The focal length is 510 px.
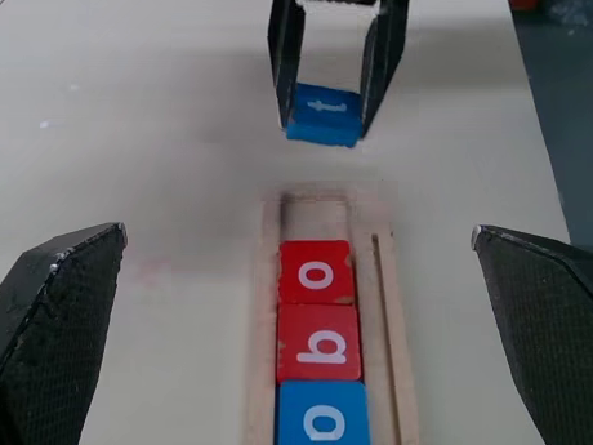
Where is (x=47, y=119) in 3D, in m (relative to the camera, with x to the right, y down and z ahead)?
(-0.143, -0.059, 0.279)

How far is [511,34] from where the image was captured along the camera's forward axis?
0.34m

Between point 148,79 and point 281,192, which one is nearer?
point 281,192

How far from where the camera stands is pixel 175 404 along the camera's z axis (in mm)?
185

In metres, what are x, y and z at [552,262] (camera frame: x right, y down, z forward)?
(0.039, 0.006, 0.081)

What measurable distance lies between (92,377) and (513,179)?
0.23 m

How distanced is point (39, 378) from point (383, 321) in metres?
0.16

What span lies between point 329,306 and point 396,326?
27 mm

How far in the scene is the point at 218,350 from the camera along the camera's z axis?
0.651ft

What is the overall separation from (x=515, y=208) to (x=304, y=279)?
11.0 centimetres

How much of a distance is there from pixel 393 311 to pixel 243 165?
105 millimetres

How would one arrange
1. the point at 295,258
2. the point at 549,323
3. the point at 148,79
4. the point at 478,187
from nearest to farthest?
the point at 549,323 → the point at 295,258 → the point at 478,187 → the point at 148,79

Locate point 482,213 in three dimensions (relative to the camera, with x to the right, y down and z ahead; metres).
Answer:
(0.086, -0.004, 0.244)

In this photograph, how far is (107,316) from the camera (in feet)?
0.29

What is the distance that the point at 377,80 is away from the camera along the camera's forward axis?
0.788ft

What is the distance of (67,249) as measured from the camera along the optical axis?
0.244ft

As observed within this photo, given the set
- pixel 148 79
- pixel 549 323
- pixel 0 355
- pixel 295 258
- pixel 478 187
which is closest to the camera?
pixel 0 355

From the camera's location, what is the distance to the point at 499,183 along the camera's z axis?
10.06 inches

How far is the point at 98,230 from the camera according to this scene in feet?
0.29

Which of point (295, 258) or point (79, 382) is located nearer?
point (79, 382)

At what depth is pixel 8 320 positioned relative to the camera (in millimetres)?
61

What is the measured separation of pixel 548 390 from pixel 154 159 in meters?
0.22

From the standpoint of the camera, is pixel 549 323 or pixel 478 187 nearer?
pixel 549 323
